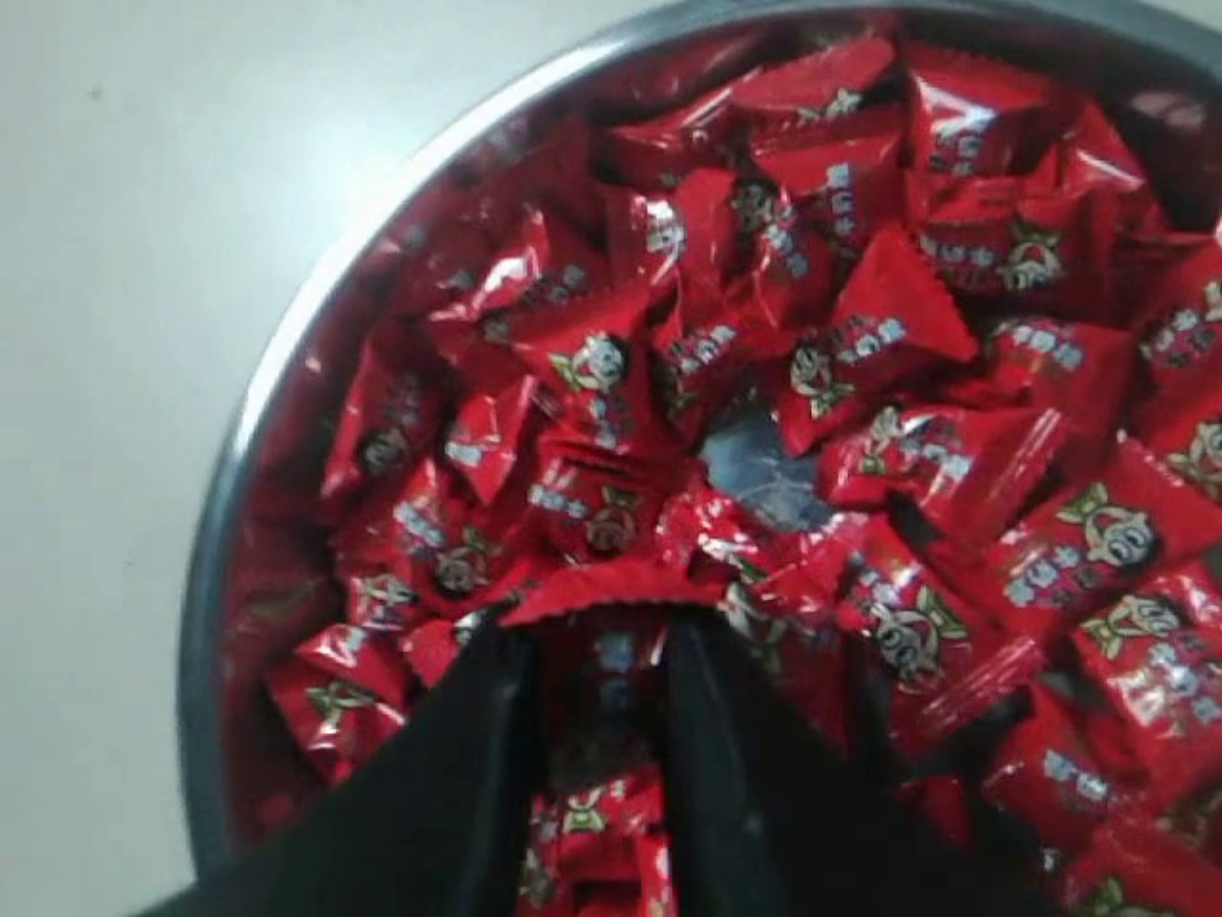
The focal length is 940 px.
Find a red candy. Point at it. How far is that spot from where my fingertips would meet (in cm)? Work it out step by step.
Where the fingertips would meet: pixel (604, 670), depth ≈ 12.0 cm
Red candy: pixel (898, 325), depth ≈ 17.4 cm
Forward = object depth − fingertip depth = 17.4 − 12.0 = 5.4 cm
Right of the fingertips ≈ 5.4 cm
Down from the fingertips ≈ -4.9 cm
Distance = √(forward² + right² + down²) = √(5.4² + 5.4² + (-4.9)²) = 9.1 cm
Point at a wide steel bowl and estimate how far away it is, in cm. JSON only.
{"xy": [260, 591], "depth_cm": 19.9}
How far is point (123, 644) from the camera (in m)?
0.250
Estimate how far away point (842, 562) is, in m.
0.172
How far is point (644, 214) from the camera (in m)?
0.204
